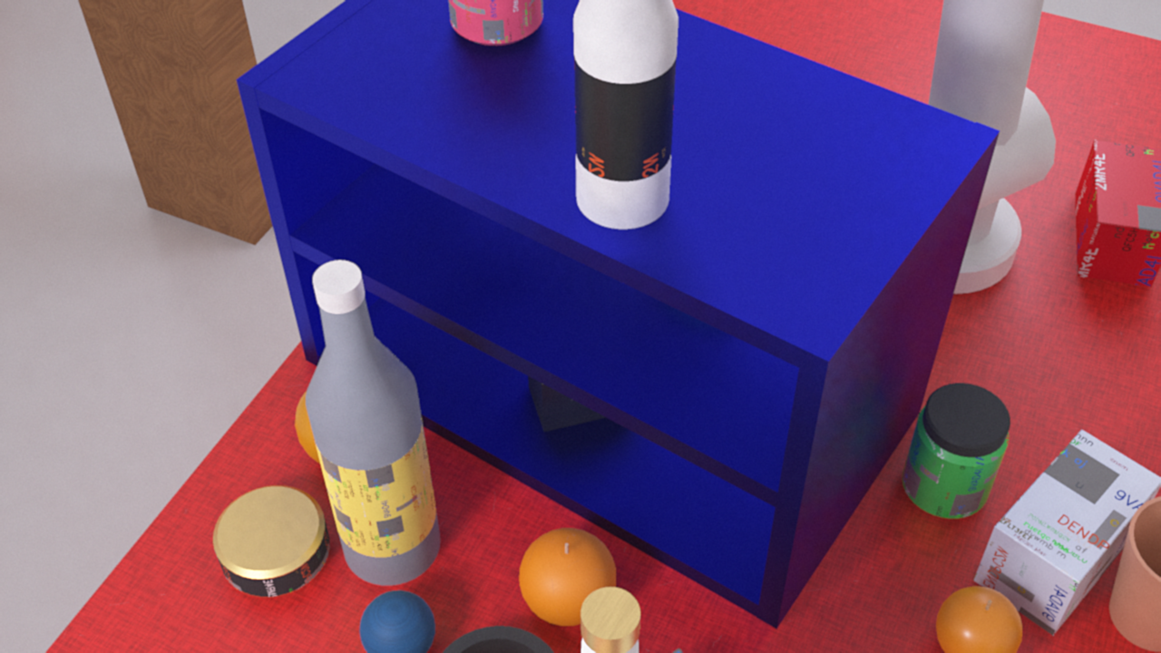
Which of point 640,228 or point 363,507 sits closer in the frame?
point 640,228

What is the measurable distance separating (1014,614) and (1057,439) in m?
0.217

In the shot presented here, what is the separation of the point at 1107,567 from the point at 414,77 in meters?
0.639

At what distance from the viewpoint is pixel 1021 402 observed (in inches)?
45.30

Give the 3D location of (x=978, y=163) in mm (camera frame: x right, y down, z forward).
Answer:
(266, -109, 901)

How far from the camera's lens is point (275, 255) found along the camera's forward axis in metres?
2.212

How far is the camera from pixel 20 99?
98.17 inches

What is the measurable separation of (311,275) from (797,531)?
45.6cm

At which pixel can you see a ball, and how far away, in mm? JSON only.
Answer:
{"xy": [397, 624], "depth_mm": 955}

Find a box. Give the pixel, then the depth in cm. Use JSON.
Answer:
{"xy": [1119, 214], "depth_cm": 120.4}

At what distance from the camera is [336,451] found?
914 millimetres

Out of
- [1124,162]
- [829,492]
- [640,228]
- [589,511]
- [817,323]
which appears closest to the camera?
[817,323]

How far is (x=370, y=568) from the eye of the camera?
1020 millimetres

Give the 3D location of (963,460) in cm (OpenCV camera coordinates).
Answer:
(28.8, 10.1, 101.3)

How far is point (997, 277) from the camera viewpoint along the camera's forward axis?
4.046ft

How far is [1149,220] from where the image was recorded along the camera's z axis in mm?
1198

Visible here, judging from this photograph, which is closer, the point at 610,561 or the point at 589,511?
the point at 610,561

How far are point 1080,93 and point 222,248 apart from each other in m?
1.379

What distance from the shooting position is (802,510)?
898 millimetres
